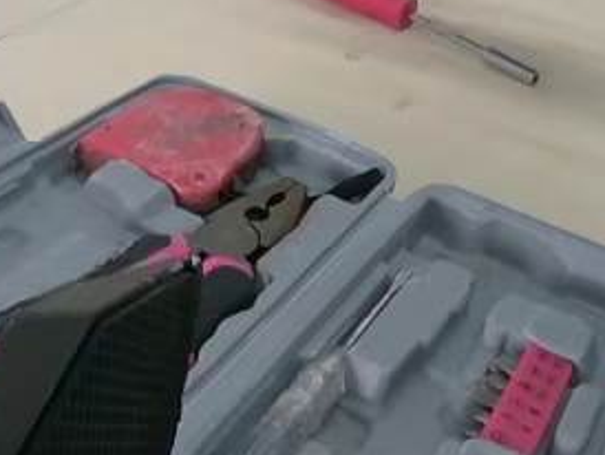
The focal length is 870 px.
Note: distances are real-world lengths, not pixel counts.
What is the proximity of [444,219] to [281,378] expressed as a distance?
10.6 cm

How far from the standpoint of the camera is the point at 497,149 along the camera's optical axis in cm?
39.7

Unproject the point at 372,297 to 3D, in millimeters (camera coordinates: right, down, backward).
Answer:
(23, 23, -285)

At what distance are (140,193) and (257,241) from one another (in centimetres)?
4.9

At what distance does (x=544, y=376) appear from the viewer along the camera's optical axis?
0.26 m

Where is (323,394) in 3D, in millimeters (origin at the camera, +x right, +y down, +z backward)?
(6, 48, -250)

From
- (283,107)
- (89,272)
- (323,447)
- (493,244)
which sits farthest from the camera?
(283,107)

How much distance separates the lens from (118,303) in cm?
8.3

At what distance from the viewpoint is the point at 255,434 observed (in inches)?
9.34

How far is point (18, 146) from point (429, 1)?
296mm

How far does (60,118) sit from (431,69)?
0.19 m

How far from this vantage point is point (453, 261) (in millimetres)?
313

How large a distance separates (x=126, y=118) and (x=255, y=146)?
52 millimetres

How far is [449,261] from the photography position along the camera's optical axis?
0.978 feet

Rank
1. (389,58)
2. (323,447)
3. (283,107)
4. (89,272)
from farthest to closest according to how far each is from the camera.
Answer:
(389,58)
(283,107)
(89,272)
(323,447)

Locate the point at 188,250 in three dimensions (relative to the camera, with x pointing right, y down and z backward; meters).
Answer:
(-0.036, 0.008, -0.288)

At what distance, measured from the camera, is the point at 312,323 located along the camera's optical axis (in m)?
0.27

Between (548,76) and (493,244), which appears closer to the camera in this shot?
(493,244)

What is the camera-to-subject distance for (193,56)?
0.45 metres

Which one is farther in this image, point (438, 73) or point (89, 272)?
point (438, 73)

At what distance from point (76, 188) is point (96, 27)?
0.17 metres

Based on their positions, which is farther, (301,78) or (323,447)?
(301,78)

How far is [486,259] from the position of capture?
314mm
